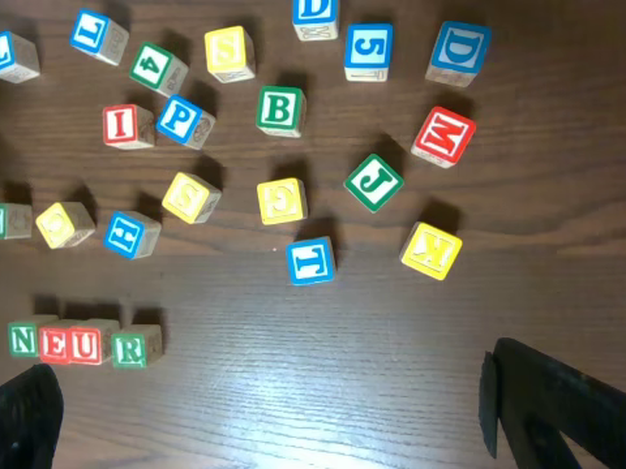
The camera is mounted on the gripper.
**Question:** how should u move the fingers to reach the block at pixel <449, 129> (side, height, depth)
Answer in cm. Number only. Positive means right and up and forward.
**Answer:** [12.1, 1.8, 20.7]

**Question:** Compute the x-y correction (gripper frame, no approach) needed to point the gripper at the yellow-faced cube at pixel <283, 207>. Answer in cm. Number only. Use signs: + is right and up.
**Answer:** [1.5, -4.0]

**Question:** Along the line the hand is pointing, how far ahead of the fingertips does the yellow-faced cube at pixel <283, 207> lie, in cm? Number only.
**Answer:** 21.4

